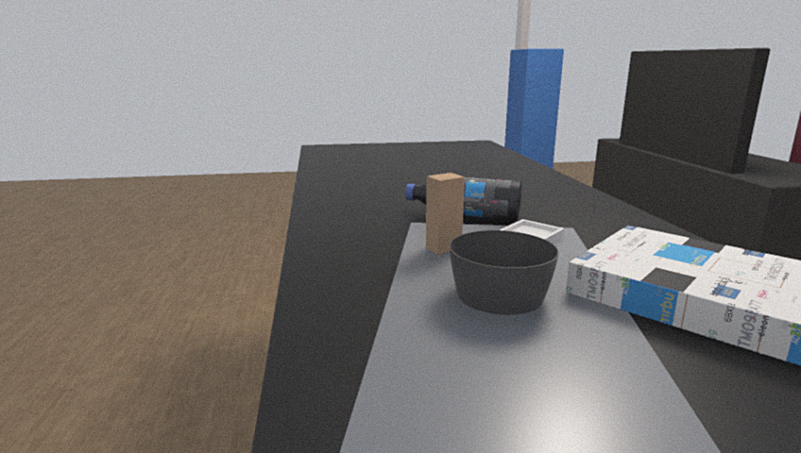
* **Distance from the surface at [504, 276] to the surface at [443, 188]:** 20 cm
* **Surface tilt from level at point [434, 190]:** 90°
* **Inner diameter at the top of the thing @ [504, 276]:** 12 cm
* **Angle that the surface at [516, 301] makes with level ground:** 77°
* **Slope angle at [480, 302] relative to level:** 76°
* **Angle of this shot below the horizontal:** 18°
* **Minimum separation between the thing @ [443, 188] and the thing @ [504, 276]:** 8 cm
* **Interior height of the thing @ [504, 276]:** 5 cm
